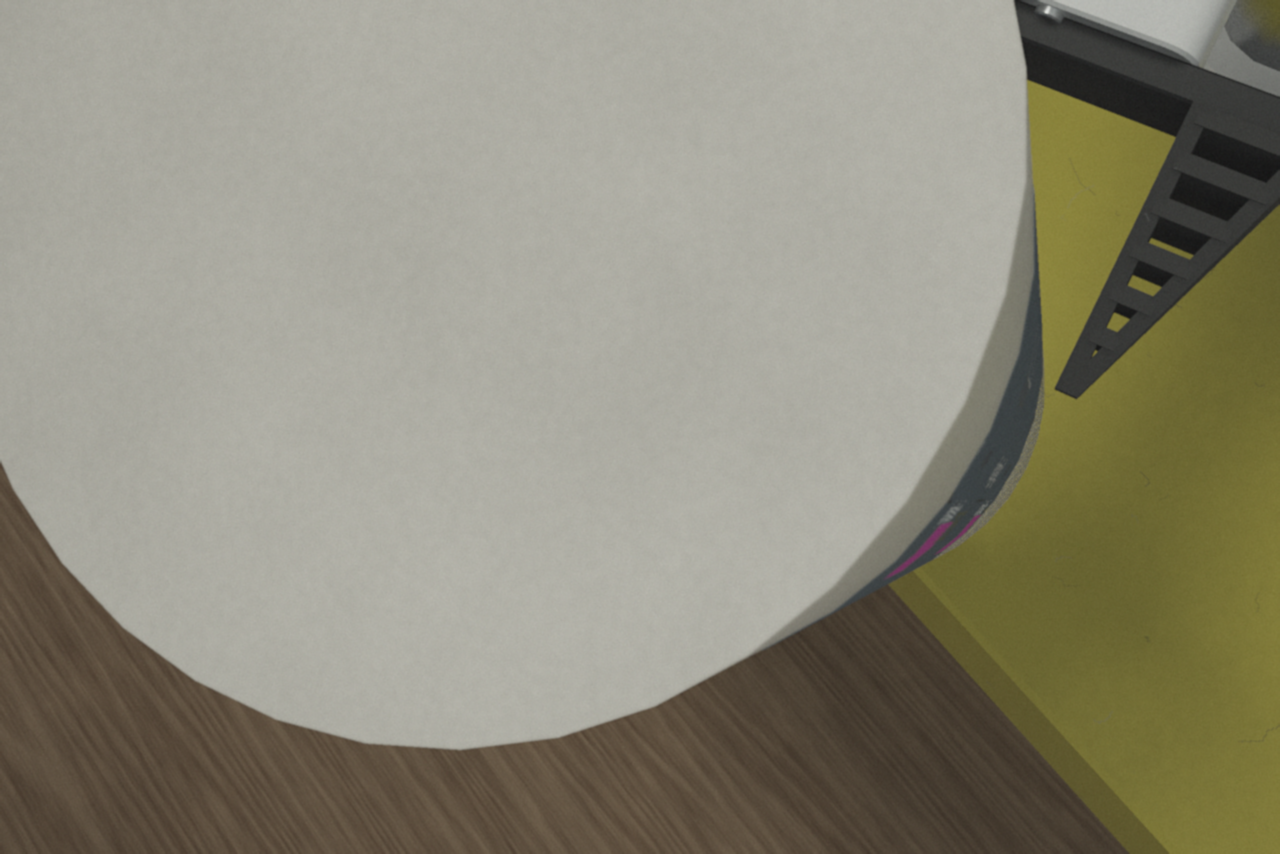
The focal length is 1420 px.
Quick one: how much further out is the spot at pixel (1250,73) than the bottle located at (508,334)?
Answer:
By about 409 mm.
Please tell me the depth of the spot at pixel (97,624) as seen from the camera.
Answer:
Depth: 1285 mm.
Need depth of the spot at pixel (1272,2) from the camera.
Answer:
About 494 mm.
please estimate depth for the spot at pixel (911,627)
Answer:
The depth is 1295 mm.
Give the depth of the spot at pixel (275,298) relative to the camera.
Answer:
Estimated at 110 mm.
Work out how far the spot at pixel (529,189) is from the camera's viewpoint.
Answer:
Around 104 mm.
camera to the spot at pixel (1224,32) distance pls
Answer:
Roughly 521 mm from the viewpoint.
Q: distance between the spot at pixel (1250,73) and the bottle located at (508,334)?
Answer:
485 mm
